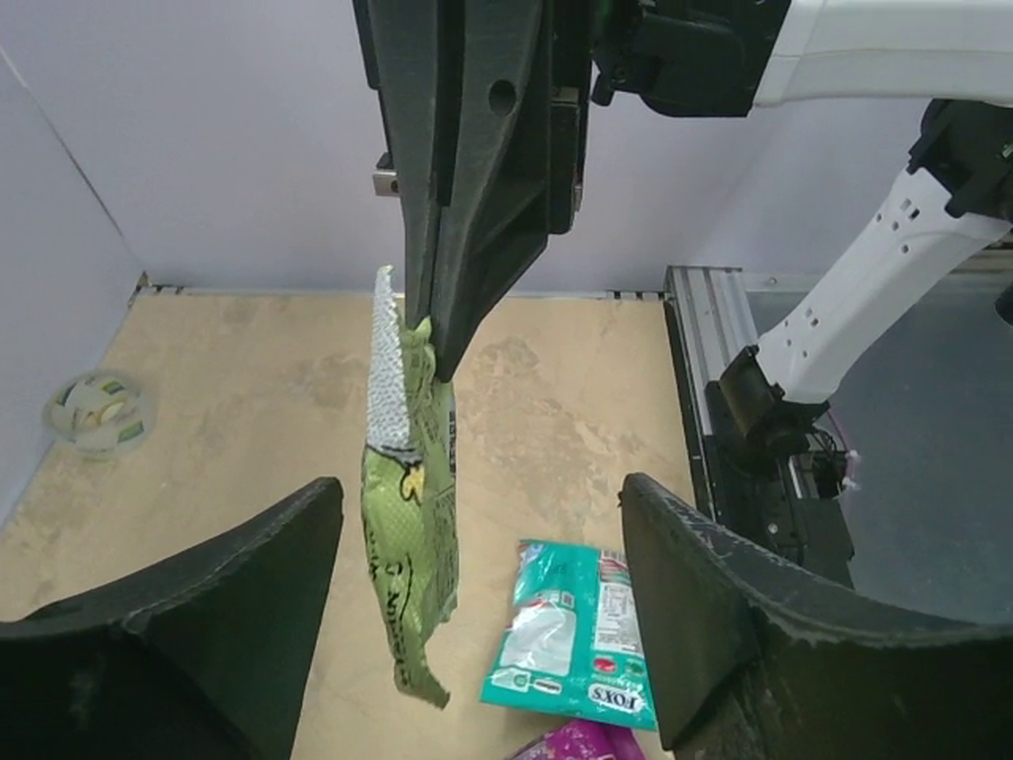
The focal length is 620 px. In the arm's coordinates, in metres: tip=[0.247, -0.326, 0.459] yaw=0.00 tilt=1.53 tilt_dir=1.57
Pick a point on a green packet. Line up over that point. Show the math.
Green packet: at (409, 540)
Going straight down, the gripper lands: below the picture
Gap right in the picture ≈ -0.012 m
Gap up in the picture ≈ -0.022 m, ignoring height (the point only appears above the landing spot because of the viewpoint)
Picture right, in the arm's axes = (cos(yaw), sin(yaw)) = (cos(0.00), sin(0.00)) = (1.000, 0.000)
Picture up, in the arm's axes = (-sin(yaw), cos(yaw)) = (0.000, 1.000)
Move = gap right × picture right + gap up × picture up = -0.012 × (1.000, 0.000) + (-0.022) × (0.000, 1.000) = (-0.012, -0.022) m
Target = tip + move = (0.247, -0.326) + (-0.012, -0.022) = (0.235, -0.348) m
Distance to move = √((-0.012)² + (-0.022)²) = 0.025 m
Lined up before moving (within 0.02 m)? 0.025 ≥ 0.02, so no
